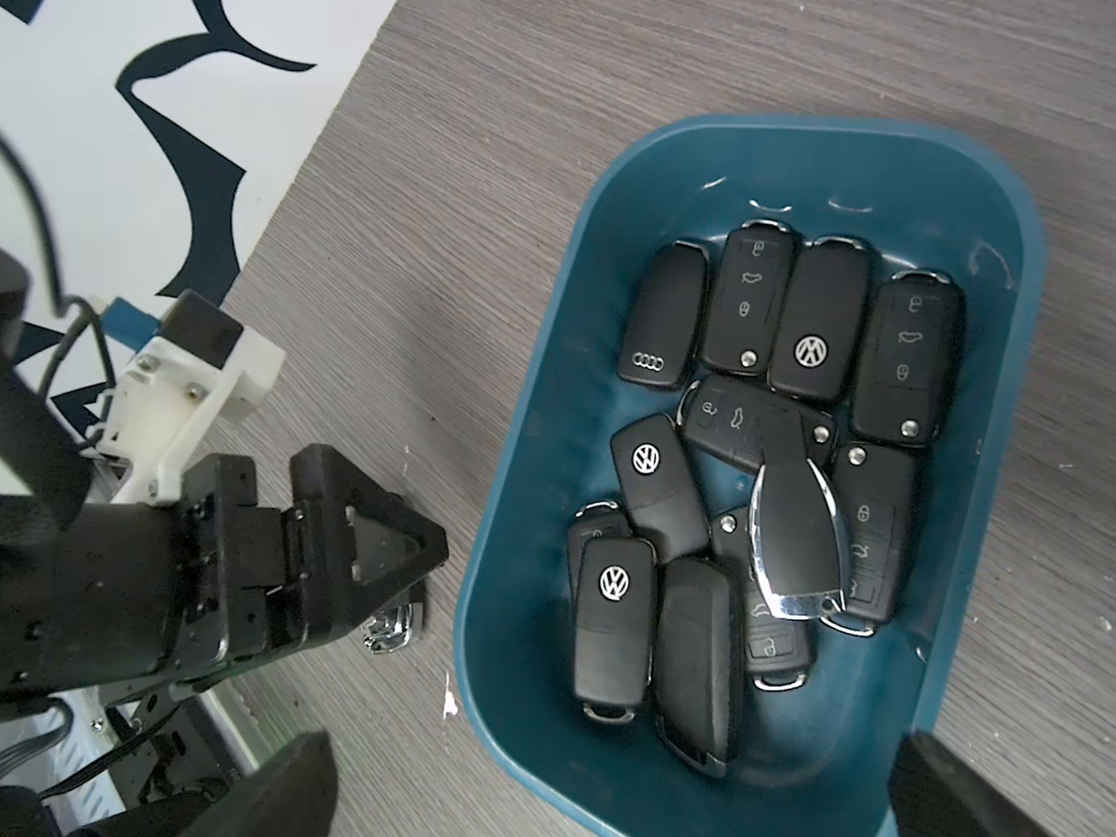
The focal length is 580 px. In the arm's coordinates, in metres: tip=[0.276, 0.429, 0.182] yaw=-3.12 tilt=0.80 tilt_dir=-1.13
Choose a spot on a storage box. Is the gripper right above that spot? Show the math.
Storage box: at (811, 127)
Spot straight below the gripper: (781, 664)
Gap right in the image ≈ 0.030 m
Gap up in the image ≈ 0.180 m
Image right, in the arm's axes = (cos(yaw), sin(yaw)) = (cos(-3.12), sin(-3.12)) = (-1.000, -0.022)
Image up, in the arm's axes = (-sin(yaw), cos(yaw)) = (0.022, -1.000)
Move = gap right × image right + gap up × image up = 0.030 × (-1.000, -0.022) + 0.180 × (0.022, -1.000) = (-0.026, -0.181) m
Target = tip + move = (0.276, 0.429) + (-0.026, -0.181) = (0.250, 0.248) m
Length of the move = √((-0.026)² + (-0.181)²) = 0.183 m
Lined up (within 0.02 m)? 0.183 ≥ 0.02, so no
